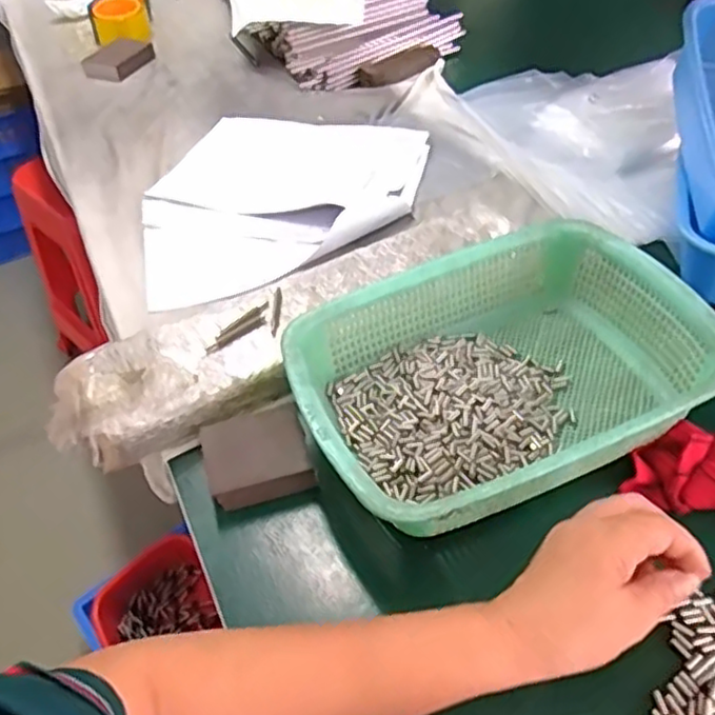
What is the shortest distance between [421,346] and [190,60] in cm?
77.3

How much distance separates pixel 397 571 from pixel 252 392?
7.39 inches

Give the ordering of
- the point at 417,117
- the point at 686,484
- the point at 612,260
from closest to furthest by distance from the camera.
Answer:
the point at 686,484 < the point at 612,260 < the point at 417,117

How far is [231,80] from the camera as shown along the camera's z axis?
1.07 m

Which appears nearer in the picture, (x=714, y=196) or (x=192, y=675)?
(x=192, y=675)

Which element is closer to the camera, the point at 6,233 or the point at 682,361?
the point at 682,361

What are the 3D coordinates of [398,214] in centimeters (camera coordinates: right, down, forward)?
(4.5, -15.6, 77.4)

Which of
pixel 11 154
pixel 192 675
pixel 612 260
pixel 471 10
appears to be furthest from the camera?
pixel 471 10

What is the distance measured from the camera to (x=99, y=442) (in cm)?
53.4

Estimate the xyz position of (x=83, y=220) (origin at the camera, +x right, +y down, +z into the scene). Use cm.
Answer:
(-31.5, -15.7, 80.4)

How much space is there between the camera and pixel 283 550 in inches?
19.74

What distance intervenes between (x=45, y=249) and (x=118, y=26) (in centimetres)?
55.8

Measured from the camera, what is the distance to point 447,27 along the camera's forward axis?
106.1 cm

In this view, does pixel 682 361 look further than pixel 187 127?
No

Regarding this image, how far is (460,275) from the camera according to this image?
606 mm

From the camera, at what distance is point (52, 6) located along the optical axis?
4.247ft

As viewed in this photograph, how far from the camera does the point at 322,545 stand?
1.642 feet

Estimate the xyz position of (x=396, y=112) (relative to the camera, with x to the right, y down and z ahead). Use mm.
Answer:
(52, -328, 954)

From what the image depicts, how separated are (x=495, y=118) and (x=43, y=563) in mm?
1795

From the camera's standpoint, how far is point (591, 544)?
1.294 ft

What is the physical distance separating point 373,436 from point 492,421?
0.300 feet

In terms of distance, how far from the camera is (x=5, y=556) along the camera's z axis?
6.519ft

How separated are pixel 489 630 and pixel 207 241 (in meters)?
0.53
